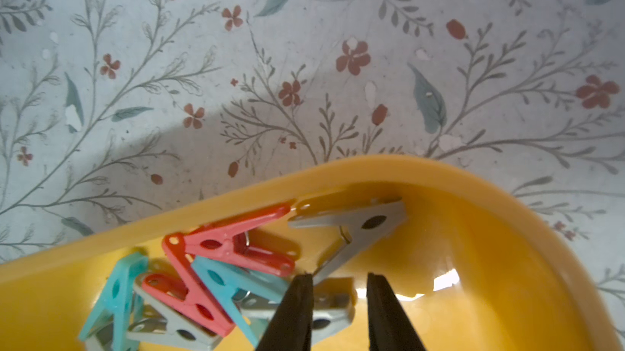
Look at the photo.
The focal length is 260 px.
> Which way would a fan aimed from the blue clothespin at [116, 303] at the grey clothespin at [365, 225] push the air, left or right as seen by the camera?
Right
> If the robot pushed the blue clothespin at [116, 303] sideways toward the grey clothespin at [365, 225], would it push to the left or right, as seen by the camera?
Right
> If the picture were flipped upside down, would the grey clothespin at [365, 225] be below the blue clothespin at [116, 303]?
Yes
